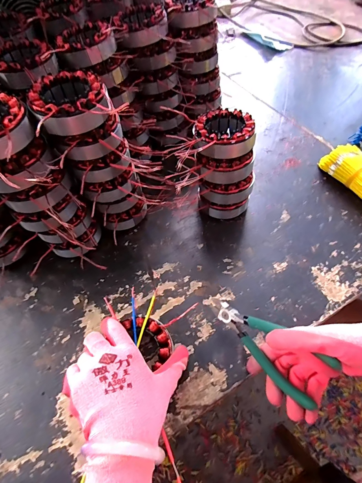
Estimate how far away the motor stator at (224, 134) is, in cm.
39.7
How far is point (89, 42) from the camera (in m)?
0.40
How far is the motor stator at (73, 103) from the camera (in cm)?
31.6
